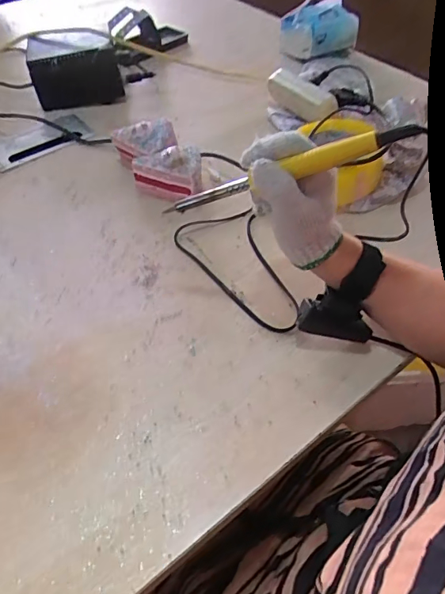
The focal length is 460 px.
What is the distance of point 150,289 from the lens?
52.8 cm

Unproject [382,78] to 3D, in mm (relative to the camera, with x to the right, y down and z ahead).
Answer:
(266, -365, 773)

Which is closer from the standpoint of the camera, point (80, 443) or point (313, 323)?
point (80, 443)

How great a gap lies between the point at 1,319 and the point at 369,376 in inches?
15.37

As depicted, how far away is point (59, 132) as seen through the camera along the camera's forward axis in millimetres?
723

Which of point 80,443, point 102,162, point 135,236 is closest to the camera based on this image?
point 80,443

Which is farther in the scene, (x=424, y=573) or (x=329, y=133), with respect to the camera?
(x=329, y=133)

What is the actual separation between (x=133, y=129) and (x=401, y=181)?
14.43 inches

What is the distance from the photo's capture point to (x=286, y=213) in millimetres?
393

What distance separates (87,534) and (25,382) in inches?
6.27

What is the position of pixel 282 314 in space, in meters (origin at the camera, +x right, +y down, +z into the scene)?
(0.065, 0.019, 0.506)

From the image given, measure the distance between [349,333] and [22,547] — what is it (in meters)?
0.336

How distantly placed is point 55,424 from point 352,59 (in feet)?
2.705

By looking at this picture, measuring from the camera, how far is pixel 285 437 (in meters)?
0.416

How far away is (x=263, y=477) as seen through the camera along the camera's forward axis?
392mm

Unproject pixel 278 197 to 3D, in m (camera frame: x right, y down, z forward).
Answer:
(0.046, -0.083, 0.385)

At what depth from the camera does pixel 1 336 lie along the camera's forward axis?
0.490 metres

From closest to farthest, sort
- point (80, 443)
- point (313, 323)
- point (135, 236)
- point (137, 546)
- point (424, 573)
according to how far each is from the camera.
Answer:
1. point (424, 573)
2. point (137, 546)
3. point (80, 443)
4. point (313, 323)
5. point (135, 236)

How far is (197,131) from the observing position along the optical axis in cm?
73.3

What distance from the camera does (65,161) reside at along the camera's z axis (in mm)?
688

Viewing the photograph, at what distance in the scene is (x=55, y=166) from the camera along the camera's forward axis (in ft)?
2.223

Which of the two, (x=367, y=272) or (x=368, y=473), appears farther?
(x=368, y=473)

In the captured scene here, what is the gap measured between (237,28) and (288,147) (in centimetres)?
76.5
